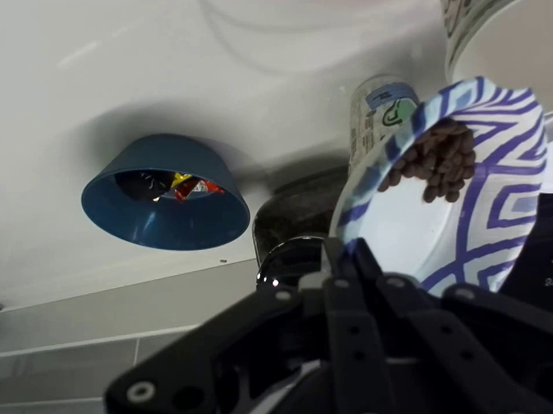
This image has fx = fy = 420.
How far away does point (410, 160) sit from the point where this was shot? Answer: Roughly 7.3 inches.
Tell me the distance from the camera to point (209, 265). Answer: Roughly 29.4 inches.
Estimate depth: point (181, 341). Answer: Roughly 4.0 inches.
